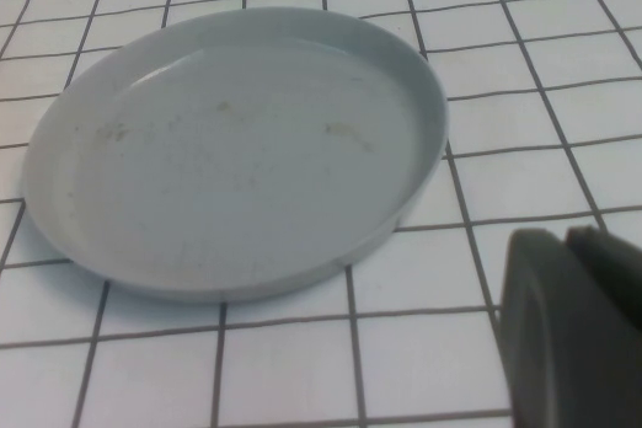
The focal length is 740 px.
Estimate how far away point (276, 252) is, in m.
0.293
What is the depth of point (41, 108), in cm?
38.5
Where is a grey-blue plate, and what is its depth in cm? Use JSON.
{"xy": [245, 150], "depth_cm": 34.0}
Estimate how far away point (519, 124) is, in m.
0.336
